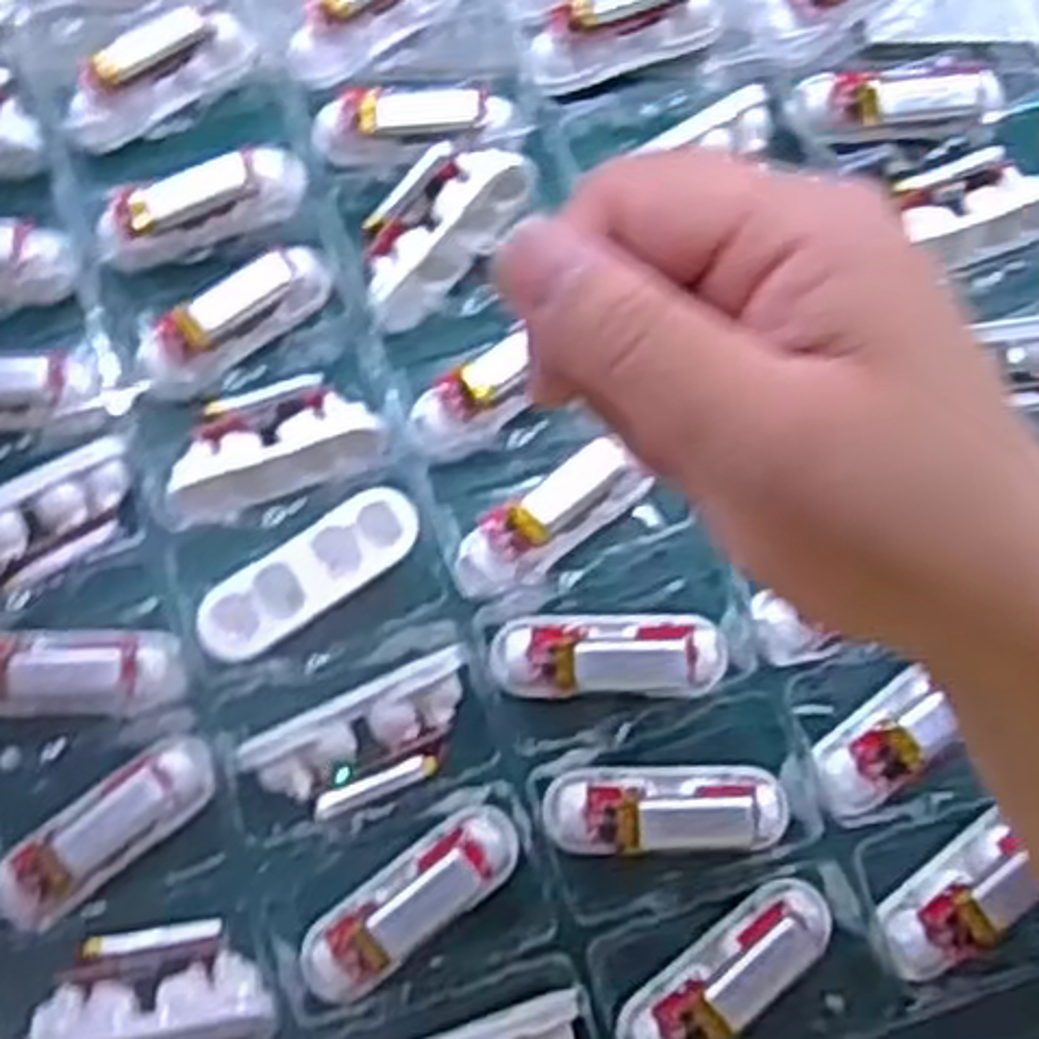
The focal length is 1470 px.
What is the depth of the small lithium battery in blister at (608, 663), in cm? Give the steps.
Edges: (487, 659), (730, 656)
Physical size ≈ 6.5 cm
Size in pixels = √((730 − 487)² + (659 − 656)²) = 243 px
Depth = focal length × physical size ÷ size in pixels = 1470 × 6.5 ÷ 243 = 39.3 cm
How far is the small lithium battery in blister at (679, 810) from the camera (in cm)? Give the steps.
Edges: (539, 812), (789, 809)
Physical size ≈ 6.4 cm
Size in pixels = √((789 − 539)² + (812 − 809)²) = 250 px
Depth = focal length × physical size ÷ size in pixels = 1470 × 6.4 ÷ 250 = 37.6 cm
